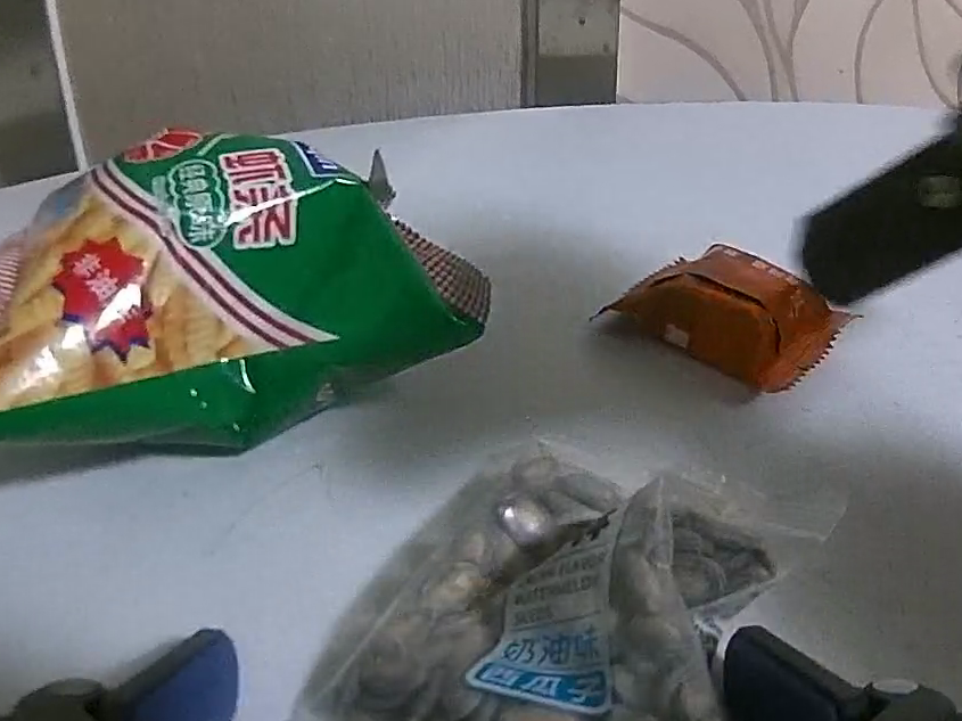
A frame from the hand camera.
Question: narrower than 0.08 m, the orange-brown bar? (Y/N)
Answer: Y.

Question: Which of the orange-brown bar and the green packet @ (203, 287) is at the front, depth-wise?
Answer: The green packet.

